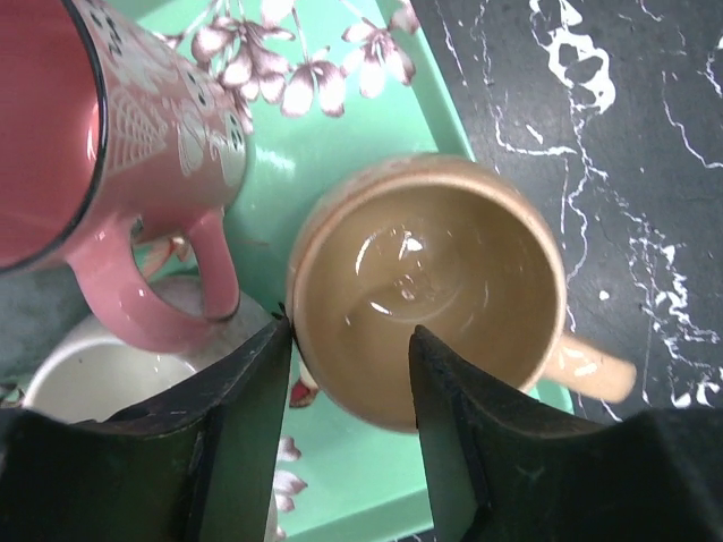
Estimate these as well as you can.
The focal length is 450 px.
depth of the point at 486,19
Close to 208 mm.
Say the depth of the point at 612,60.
Close to 208 mm.
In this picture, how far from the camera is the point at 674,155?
214 mm or so.
